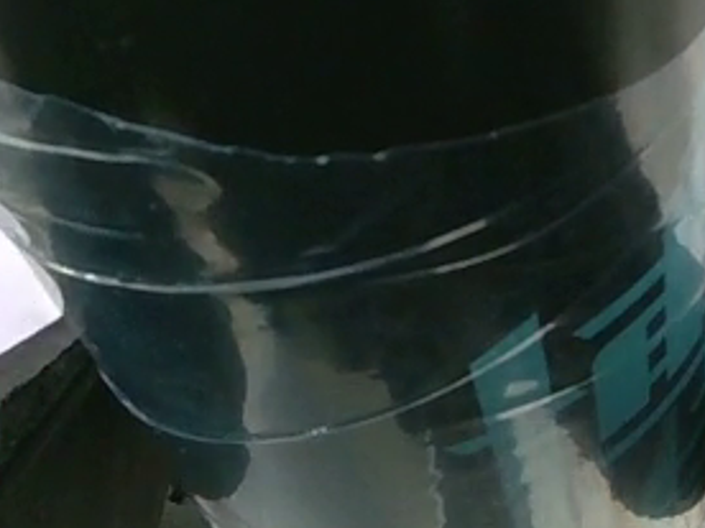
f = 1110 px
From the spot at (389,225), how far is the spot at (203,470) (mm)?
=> ~42 mm
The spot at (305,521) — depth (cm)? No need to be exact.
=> Roughly 10 cm from the viewpoint.
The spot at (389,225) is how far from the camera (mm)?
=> Around 69 mm.
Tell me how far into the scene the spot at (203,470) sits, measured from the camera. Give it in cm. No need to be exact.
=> It's about 10 cm away.
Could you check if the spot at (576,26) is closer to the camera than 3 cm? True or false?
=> false
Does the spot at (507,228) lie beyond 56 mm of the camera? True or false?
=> true
